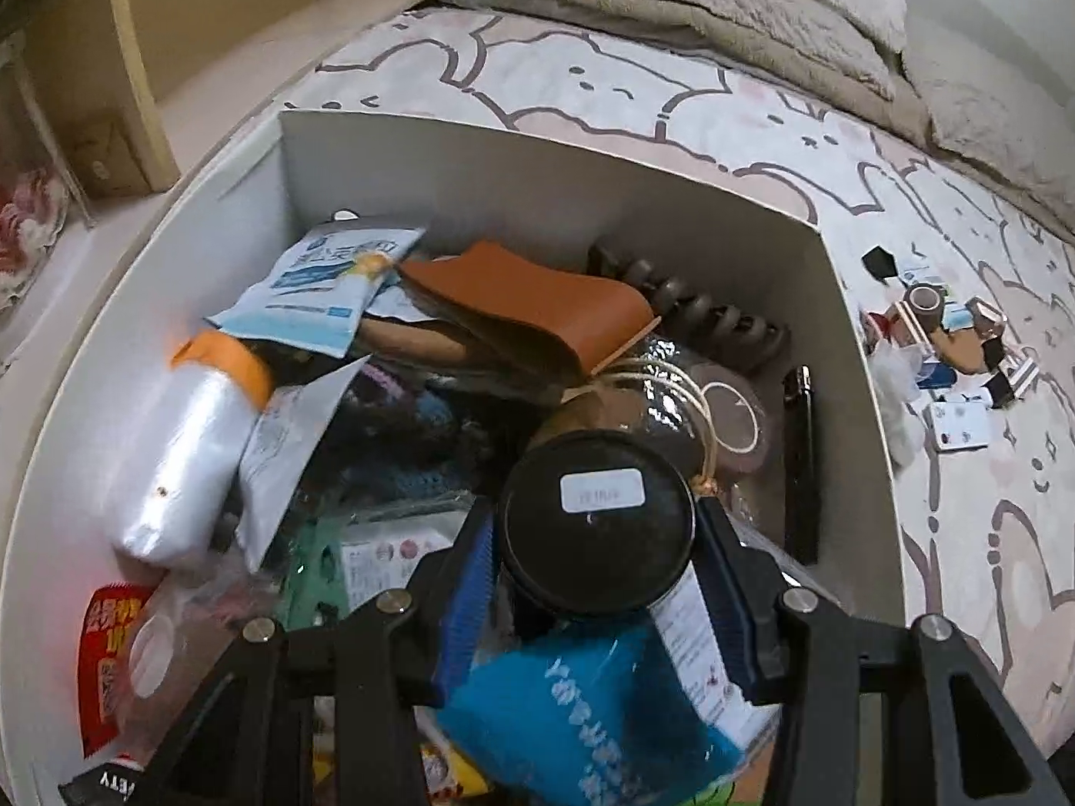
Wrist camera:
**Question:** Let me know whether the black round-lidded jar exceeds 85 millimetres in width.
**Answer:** No

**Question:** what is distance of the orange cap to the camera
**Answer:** Around 132 millimetres.

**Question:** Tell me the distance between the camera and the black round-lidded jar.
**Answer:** About 109 millimetres from the camera.

